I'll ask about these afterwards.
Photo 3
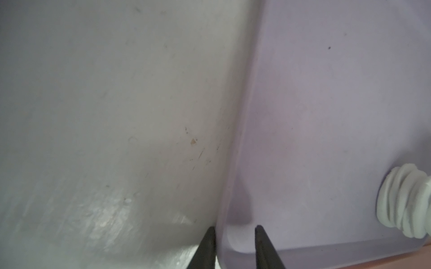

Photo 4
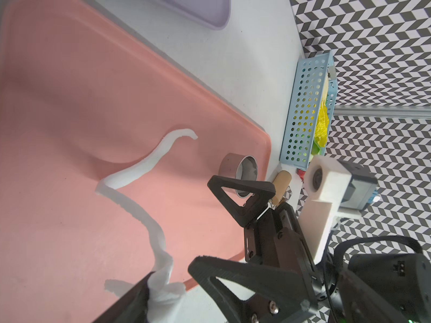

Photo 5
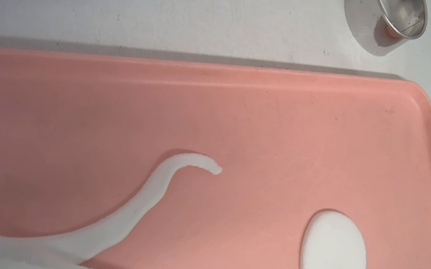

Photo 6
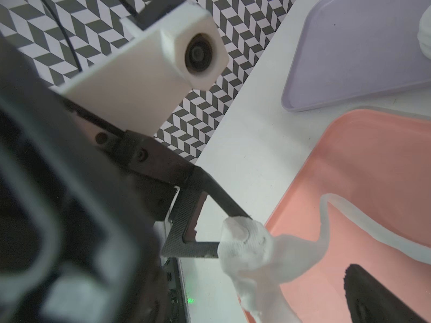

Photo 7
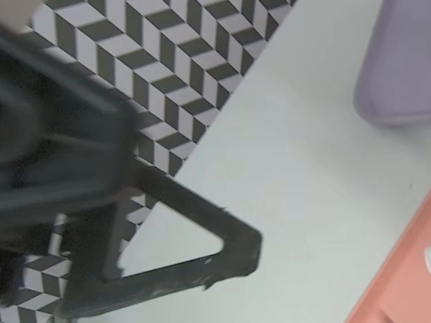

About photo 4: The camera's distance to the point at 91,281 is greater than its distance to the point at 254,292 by 7.2 cm.
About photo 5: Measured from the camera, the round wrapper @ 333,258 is 21.9 cm away.
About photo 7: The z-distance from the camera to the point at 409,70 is 31.3 cm.
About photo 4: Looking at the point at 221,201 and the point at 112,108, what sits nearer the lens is the point at 112,108.
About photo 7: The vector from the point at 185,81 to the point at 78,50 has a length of 11.3 cm.
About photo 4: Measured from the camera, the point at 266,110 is 44.8 cm away.
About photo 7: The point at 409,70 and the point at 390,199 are 10.3 cm apart.
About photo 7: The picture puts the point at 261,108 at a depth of 45.3 cm.
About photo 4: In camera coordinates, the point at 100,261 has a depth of 20.2 cm.
